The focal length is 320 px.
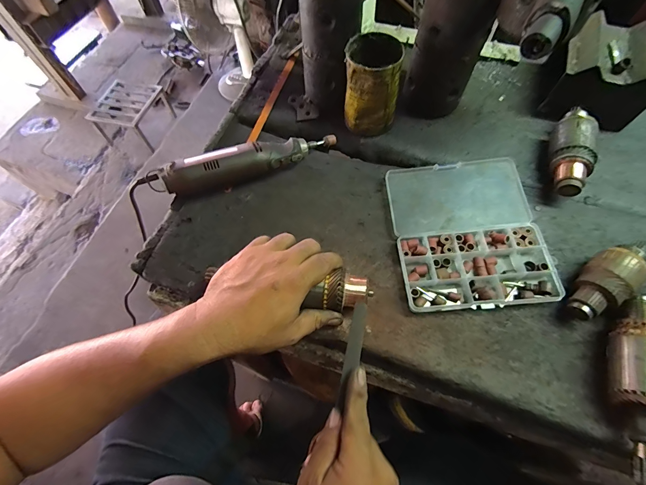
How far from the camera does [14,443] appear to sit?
271 millimetres

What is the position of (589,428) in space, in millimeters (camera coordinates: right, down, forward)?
(262, 182, 316)

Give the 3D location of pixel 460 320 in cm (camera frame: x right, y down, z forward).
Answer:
(15.9, 9.1, 37.4)

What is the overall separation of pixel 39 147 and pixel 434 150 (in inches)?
97.05

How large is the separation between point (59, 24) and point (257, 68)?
1.894m

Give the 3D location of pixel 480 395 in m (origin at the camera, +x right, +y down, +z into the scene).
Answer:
(0.166, 0.161, 0.338)

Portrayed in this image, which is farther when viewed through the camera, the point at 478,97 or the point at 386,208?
the point at 478,97

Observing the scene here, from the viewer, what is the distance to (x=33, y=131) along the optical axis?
1952 millimetres

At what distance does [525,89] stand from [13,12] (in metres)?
2.350

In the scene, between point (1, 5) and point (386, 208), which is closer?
point (386, 208)

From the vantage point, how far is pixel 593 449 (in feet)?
1.090

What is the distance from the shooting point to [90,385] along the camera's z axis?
0.961 feet

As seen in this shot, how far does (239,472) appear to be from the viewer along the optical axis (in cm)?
51.4

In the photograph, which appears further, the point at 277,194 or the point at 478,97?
the point at 478,97

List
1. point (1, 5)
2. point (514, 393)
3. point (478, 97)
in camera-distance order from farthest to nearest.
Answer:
point (1, 5) → point (478, 97) → point (514, 393)

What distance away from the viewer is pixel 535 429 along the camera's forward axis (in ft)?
1.125

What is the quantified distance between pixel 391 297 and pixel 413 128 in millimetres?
266

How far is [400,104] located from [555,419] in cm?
45.1

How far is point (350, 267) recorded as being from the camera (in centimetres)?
40.7

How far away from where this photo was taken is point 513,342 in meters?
0.361

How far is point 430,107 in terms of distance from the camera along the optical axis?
1.584ft

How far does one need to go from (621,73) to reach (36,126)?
2757mm

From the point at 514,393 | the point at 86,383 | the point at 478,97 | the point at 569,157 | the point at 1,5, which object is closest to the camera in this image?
the point at 86,383
